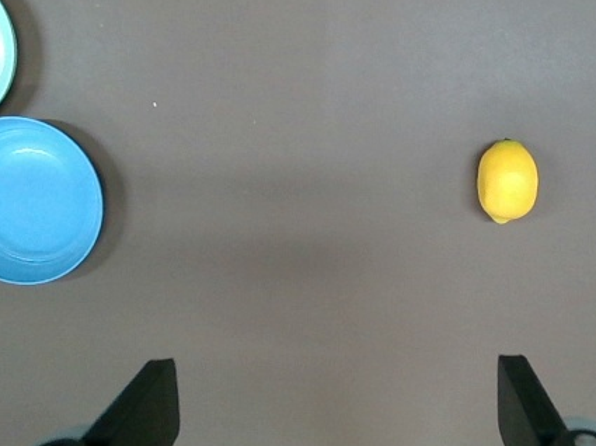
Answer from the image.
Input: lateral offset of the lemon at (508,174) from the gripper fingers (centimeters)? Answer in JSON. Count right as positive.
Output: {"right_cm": 15}
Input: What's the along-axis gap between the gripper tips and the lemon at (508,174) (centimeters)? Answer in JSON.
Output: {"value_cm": 40}
